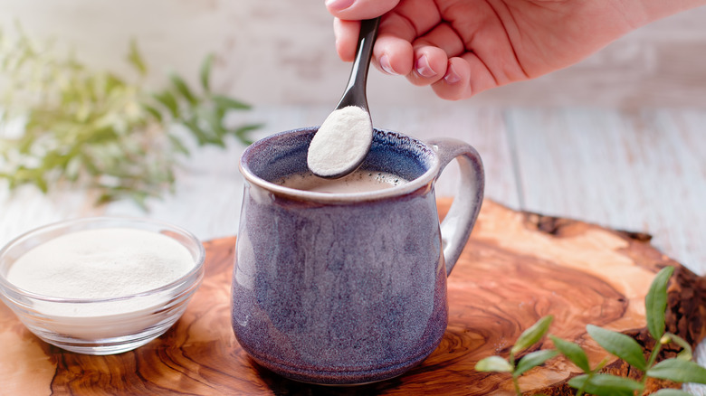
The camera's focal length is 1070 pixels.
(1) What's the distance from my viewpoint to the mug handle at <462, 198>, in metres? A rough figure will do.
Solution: 0.51 m
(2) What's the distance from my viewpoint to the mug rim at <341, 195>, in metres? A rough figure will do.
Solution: 0.42 m
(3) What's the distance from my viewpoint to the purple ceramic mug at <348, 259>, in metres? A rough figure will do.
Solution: 0.43 m
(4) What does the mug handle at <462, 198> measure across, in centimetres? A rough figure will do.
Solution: 2 cm
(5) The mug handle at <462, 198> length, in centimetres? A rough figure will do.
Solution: 6 cm
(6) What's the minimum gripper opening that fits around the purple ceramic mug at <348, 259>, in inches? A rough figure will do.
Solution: 4 in
